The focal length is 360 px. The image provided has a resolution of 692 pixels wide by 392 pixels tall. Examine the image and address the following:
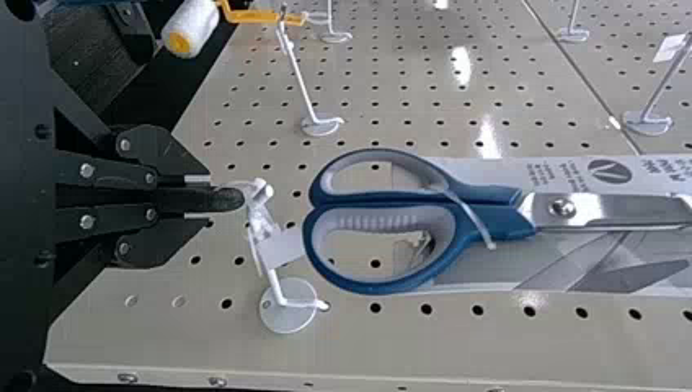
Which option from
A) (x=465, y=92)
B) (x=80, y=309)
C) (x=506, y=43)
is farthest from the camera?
(x=506, y=43)

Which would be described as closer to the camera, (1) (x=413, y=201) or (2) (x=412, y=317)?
(1) (x=413, y=201)

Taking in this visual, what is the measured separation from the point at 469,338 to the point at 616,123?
24.8 cm

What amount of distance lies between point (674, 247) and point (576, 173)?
44mm

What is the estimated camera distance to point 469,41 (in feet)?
1.369

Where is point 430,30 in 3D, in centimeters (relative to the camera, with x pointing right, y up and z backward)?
(9.8, 20.5, -44.1)

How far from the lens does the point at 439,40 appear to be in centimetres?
42.4

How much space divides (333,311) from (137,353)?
109mm

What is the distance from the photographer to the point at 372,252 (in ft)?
0.751

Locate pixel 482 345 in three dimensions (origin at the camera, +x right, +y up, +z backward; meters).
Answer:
(0.070, -0.081, -0.189)

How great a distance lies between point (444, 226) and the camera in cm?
13.3

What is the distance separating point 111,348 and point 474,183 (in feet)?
0.687

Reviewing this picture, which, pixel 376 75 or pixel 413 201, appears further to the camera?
pixel 376 75

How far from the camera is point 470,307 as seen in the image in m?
0.203

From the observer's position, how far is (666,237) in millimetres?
129

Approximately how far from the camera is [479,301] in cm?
20.6

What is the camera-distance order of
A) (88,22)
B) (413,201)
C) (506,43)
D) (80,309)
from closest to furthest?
(413,201), (80,309), (506,43), (88,22)

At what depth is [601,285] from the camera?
0.388ft

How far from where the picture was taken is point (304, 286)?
0.211 metres

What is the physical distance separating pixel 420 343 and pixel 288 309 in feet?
0.247

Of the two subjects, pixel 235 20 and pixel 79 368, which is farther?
pixel 235 20

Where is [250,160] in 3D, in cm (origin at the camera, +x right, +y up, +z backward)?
(-8.3, 2.7, -29.1)

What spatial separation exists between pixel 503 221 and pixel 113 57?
72.2cm
